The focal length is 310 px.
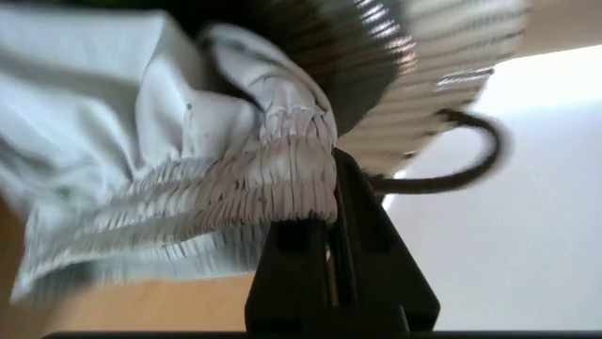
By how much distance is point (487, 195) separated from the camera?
2.003ft

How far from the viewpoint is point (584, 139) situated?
1.713ft

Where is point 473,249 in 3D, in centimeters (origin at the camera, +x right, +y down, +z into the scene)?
(33.6, 15.5, 59.2)

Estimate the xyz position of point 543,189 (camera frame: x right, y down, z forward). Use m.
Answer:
(0.431, 0.036, 0.539)

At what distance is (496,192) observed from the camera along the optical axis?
23.61 inches

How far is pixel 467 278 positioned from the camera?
1.895ft

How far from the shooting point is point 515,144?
0.60 meters

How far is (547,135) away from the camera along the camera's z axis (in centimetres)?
56.8

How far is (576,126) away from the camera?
540mm

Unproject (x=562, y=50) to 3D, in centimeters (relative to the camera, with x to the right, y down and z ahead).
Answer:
(49.5, -22.4, 57.3)

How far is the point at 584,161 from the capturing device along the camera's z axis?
1.672 feet

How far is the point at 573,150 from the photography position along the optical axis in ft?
1.74

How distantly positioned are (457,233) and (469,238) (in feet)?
0.09
